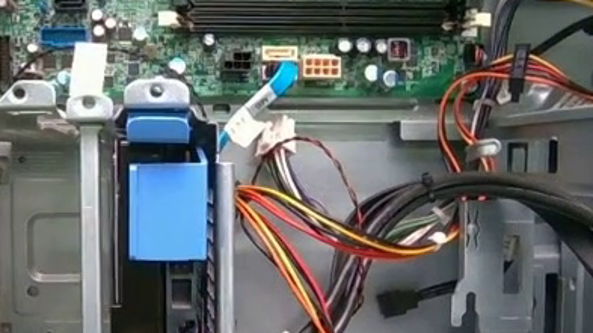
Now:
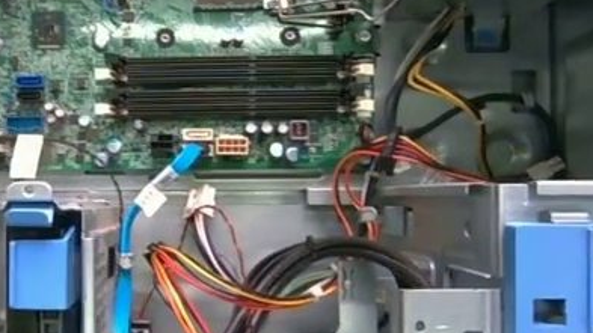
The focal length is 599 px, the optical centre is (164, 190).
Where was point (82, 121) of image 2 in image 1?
[137, 35]
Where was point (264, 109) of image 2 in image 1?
[357, 24]
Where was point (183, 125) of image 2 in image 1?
[260, 43]
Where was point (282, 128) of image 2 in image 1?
[381, 47]
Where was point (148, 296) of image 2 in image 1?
hidden
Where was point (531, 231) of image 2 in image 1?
out of view
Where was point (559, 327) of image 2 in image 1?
out of view
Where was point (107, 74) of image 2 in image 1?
out of view
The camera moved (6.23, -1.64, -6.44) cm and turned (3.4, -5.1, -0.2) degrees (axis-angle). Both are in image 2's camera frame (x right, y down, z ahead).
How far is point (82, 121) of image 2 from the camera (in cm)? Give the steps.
Same point in image 1: (137, 35)
Lens distortion: small
With the camera's turn undone = (137, 35) rotated by (-3.4, 5.1, 0.2) degrees = (191, 72)
Parallax in x = 191 - 82 = 109 px
Pixels from centre = 191 - 164 = 27 px
Depth = (focal length * move right - pixels from centre * move ahead) / parallax = (599 * 6.23 - 27 * (-6.44)) / 109 = (3731.77 - (-173.88)) / 109 = 3905.65 / 109 = 35.8 cm
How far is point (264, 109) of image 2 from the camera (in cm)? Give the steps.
Same point in image 1: (357, 24)
Lens distortion: small
With the camera's turn undone = (357, 24) rotated by (-3.4, 5.1, 0.2) degrees = (415, 58)
Parallax in x = 415 - 264 = 151 px
Pixels from centre = 415 - 164 = 251 px
Depth = (focal length * move right - pixels from centre * move ahead) / parallax = (599 * 6.23 - 251 * (-6.44)) / 151 = (3731.77 - (-1616.44)) / 151 = 5348.21 / 151 = 35.4 cm
